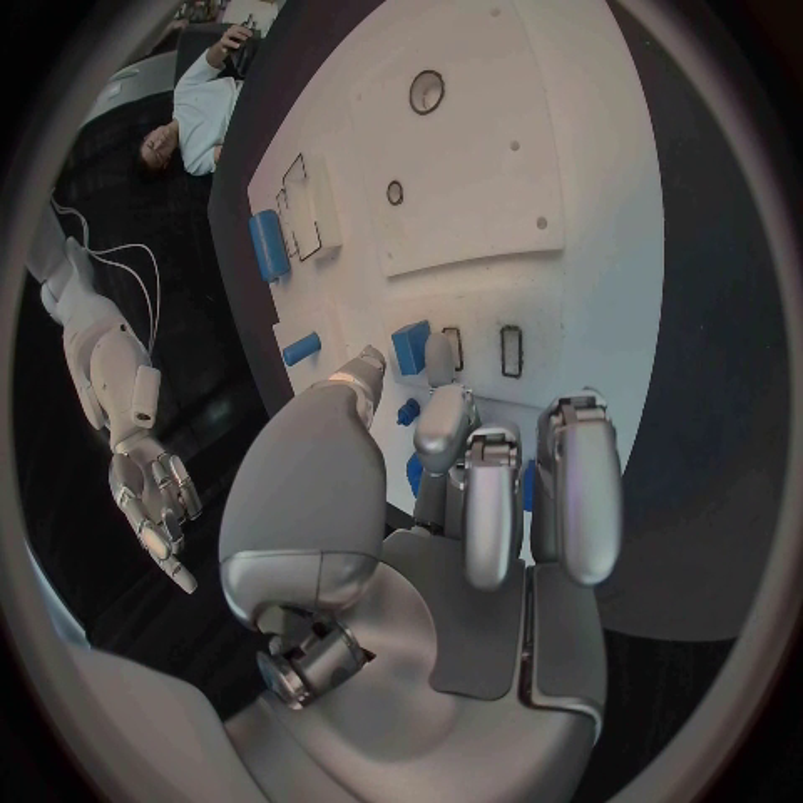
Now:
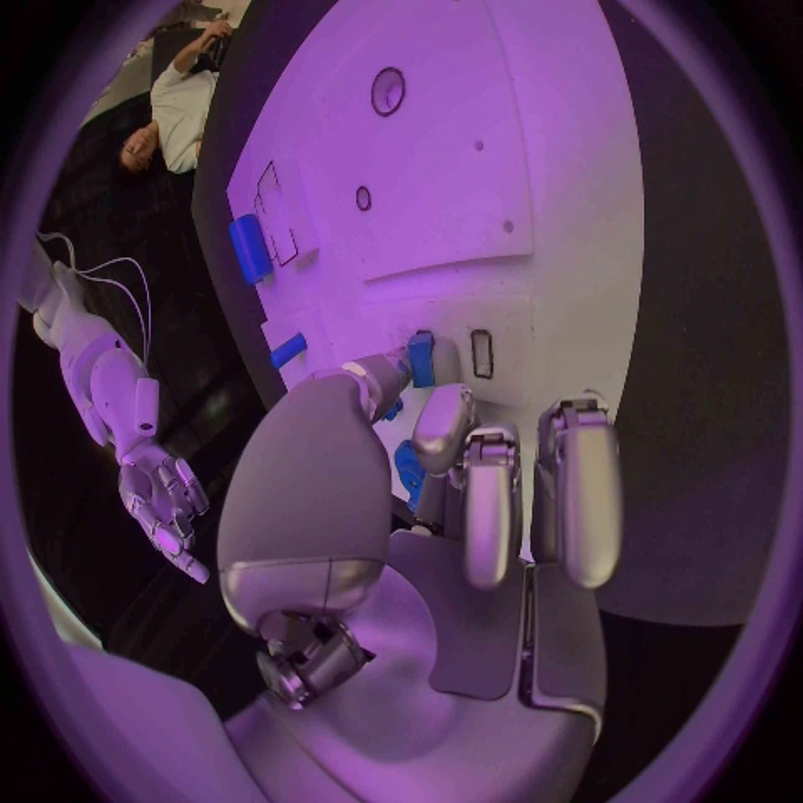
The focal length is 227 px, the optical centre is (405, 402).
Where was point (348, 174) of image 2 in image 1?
[381, 169]
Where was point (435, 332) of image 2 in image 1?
[463, 328]
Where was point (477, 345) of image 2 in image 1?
[506, 342]
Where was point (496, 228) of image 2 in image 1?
[529, 224]
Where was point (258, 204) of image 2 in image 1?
[281, 200]
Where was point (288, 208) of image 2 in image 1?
[314, 201]
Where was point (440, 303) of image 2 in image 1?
[470, 299]
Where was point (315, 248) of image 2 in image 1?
[338, 244]
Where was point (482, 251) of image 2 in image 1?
[515, 246]
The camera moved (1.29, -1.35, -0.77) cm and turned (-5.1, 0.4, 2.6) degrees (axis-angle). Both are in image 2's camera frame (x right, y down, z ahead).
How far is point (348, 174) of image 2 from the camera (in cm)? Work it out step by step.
Match in image 1: (381, 169)
Lens distortion: too large to triangulate
Depth by eye ≈ 11.0 cm
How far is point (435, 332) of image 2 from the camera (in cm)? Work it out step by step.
Match in image 1: (463, 328)
Lens distortion: too large to triangulate
Depth by eye ≈ 13.2 cm
